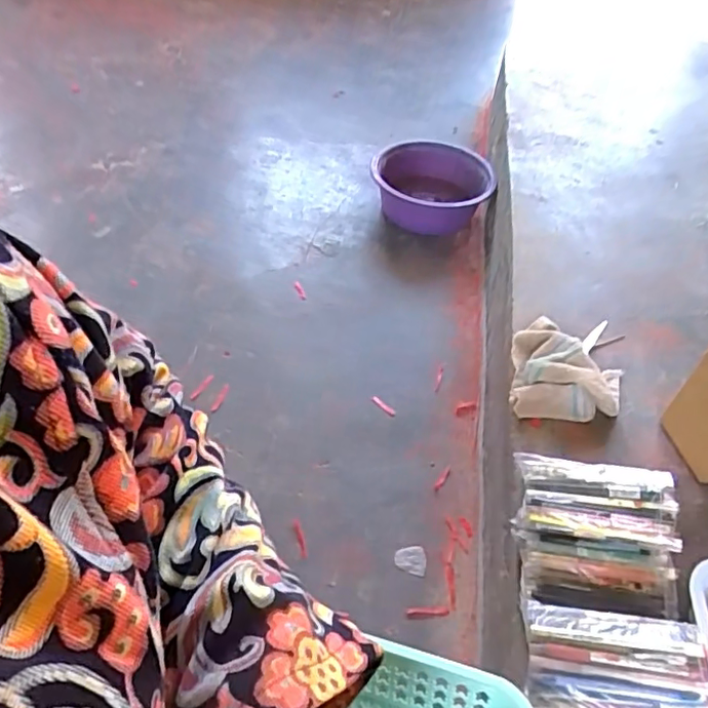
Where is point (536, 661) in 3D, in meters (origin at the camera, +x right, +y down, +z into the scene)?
(0.168, 0.284, 0.536)

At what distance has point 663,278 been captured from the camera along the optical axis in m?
1.01

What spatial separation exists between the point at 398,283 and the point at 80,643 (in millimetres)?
1116

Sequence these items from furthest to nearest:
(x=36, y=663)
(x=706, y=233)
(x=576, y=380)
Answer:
1. (x=706, y=233)
2. (x=576, y=380)
3. (x=36, y=663)

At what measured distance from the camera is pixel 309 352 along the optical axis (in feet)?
3.58

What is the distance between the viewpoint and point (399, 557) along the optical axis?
2.780 ft

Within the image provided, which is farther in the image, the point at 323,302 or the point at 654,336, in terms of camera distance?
the point at 323,302

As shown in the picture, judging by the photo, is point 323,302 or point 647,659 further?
point 323,302

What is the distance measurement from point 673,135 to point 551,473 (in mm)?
1110

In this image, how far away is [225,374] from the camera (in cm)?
105.4

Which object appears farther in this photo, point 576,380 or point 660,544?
point 576,380

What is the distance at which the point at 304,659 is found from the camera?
0.883ft

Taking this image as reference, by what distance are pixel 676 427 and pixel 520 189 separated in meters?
0.59

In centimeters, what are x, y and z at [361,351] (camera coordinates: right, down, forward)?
(1.4, -0.5, 108.6)

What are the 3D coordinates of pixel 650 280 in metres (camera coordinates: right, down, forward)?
(0.518, -0.128, 1.015)

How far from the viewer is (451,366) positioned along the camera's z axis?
1.09 metres

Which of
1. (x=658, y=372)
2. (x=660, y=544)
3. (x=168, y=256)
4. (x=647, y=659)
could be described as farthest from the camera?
(x=168, y=256)

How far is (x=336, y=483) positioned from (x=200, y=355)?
0.36 m

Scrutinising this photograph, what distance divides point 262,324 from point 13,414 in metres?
0.96

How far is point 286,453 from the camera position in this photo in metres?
0.95

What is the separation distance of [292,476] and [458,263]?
645 mm

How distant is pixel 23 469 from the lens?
18.4 centimetres

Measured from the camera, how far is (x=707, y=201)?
117.4 cm
